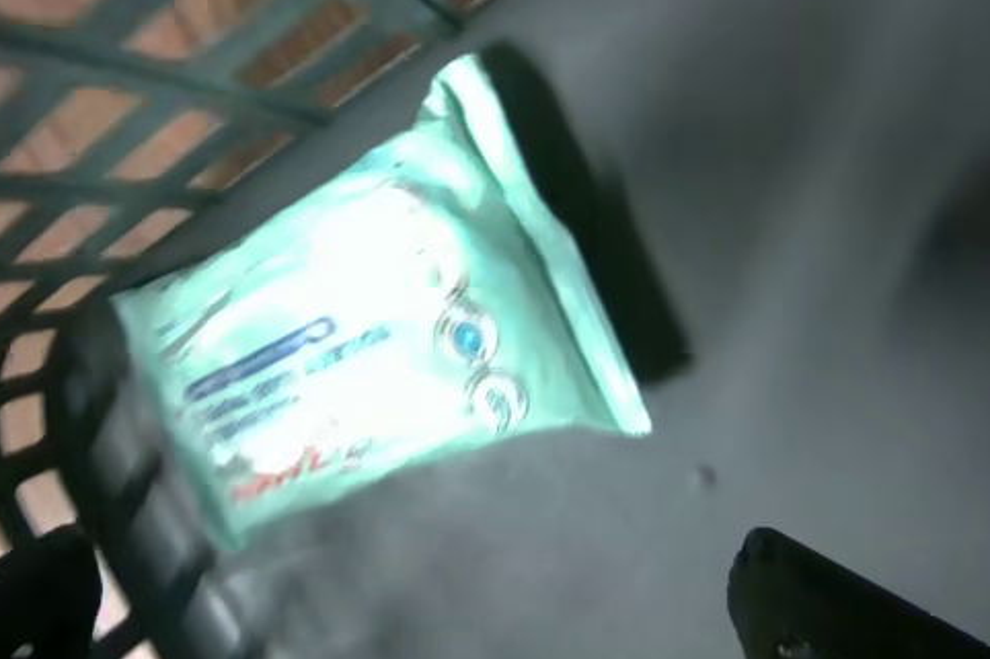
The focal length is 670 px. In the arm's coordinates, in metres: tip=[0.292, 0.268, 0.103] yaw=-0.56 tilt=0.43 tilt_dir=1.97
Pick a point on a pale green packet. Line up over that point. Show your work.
Pale green packet: at (372, 360)
Spot straight below the gripper: (496, 431)
Gap right in the picture ≈ -0.029 m
Gap up in the picture ≈ 0.014 m
Picture right, in the arm's axes = (cos(yaw), sin(yaw)) = (cos(-0.56), sin(-0.56)) = (0.847, -0.531)
Picture up, in the arm's axes = (-sin(yaw), cos(yaw)) = (0.531, 0.847)
Move = gap right · picture right + gap up · picture up = -0.029 · (0.847, -0.531) + 0.014 · (0.531, 0.847) = (-0.017, 0.027) m
New position = tip + move = (0.292, 0.268) + (-0.017, 0.027) = (0.275, 0.295) m
Distance to move = √((-0.017)² + 0.027²) = 0.032 m
Lined up before the move (within 0.02 m)? 0.032 ≥ 0.02, so no
